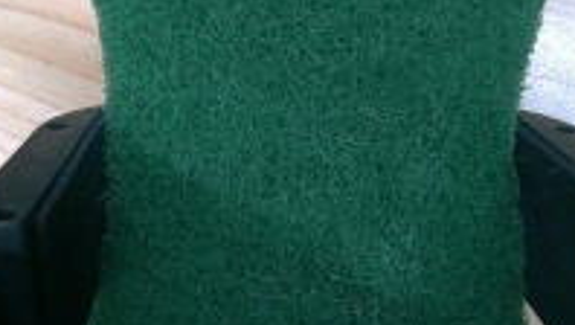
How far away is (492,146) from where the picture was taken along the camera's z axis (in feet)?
0.28

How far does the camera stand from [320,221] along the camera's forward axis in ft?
0.27

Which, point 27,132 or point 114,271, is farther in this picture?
point 27,132

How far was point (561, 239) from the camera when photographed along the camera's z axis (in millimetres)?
83

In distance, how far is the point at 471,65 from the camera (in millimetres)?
84

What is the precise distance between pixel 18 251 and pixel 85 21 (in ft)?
0.28

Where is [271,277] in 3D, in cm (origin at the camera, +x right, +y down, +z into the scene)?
(-0.2, 1.5, 8.2)

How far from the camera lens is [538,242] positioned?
0.286ft

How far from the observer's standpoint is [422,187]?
8.4cm

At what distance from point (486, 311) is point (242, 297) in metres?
0.03

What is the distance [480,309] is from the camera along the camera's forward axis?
0.09m

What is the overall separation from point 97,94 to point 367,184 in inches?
3.07

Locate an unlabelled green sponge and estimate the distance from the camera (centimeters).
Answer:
(320,175), 8.2 centimeters

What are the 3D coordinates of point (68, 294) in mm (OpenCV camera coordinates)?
(-26, 16, 75)

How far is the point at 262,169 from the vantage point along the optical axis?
0.08 metres

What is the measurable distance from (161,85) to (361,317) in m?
0.04

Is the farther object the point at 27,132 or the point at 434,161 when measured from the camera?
the point at 27,132
